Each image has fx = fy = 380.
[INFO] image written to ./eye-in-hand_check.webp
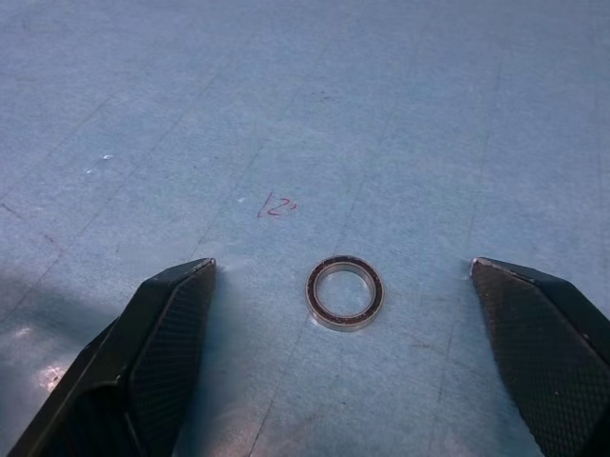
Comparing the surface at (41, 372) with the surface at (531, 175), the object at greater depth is the surface at (531, 175).
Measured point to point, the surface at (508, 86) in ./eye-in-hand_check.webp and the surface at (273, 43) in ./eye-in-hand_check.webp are 108 mm apart.
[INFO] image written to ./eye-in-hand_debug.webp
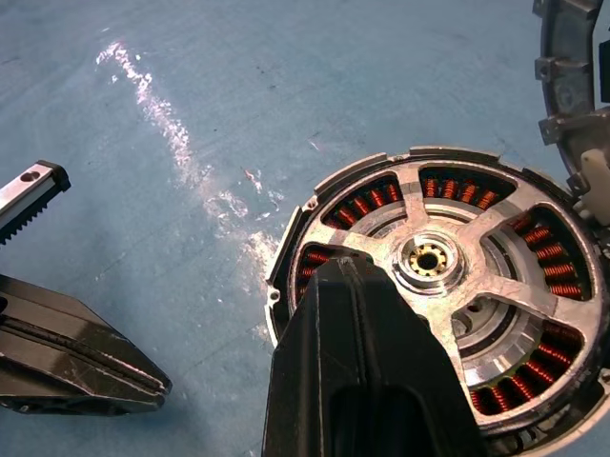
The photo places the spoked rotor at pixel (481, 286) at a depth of 105 mm.
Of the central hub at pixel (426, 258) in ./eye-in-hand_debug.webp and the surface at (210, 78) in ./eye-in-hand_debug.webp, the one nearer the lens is the central hub at pixel (426, 258) in ./eye-in-hand_debug.webp.
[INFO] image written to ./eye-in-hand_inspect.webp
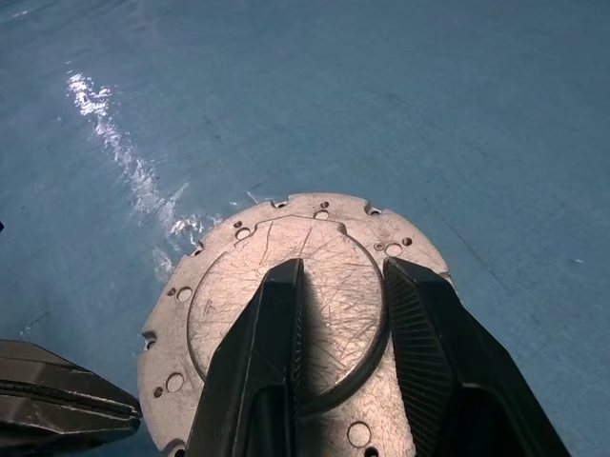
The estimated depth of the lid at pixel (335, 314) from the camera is 96 mm.
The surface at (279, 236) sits 120 mm from the camera.
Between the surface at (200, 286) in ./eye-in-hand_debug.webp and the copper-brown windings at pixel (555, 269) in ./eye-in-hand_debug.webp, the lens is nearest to the copper-brown windings at pixel (555, 269) in ./eye-in-hand_debug.webp.
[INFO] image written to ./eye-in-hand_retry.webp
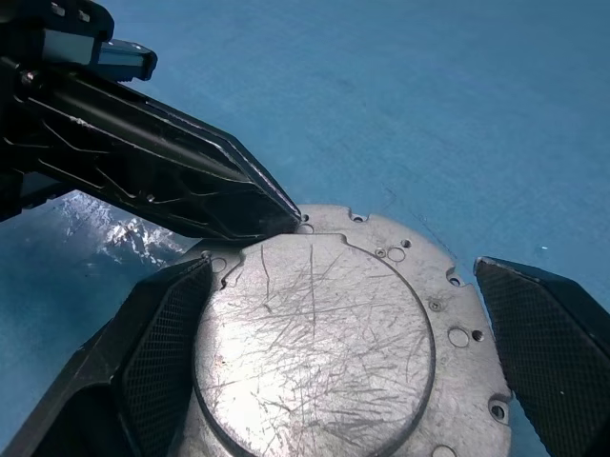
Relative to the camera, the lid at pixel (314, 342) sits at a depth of 85 mm.
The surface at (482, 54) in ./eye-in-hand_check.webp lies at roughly 174 mm from the camera.
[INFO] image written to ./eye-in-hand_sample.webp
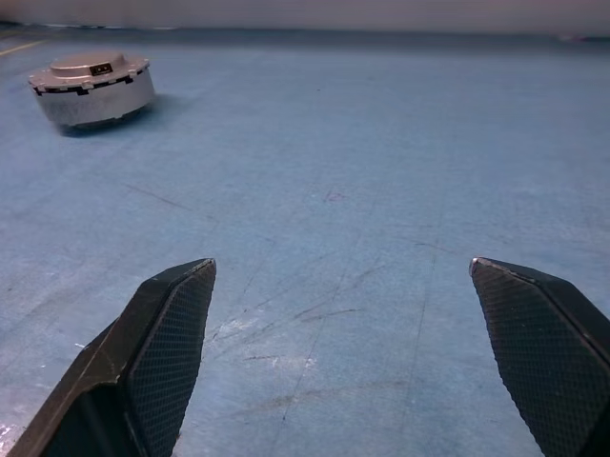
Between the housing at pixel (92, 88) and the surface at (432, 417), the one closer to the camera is the surface at (432, 417).
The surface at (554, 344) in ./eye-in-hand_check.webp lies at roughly 69 mm from the camera.
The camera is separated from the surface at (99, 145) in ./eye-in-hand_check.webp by 138 mm.
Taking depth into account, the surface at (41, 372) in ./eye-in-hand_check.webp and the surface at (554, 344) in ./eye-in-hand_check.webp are 113 mm apart.
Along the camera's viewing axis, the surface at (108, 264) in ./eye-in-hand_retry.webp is 156 mm out.
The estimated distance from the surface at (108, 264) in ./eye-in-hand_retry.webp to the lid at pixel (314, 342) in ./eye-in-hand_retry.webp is 111 mm.
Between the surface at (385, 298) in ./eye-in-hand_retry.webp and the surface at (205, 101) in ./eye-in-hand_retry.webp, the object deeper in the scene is the surface at (205, 101) in ./eye-in-hand_retry.webp.
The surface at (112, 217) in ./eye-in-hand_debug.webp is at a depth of 197 mm.
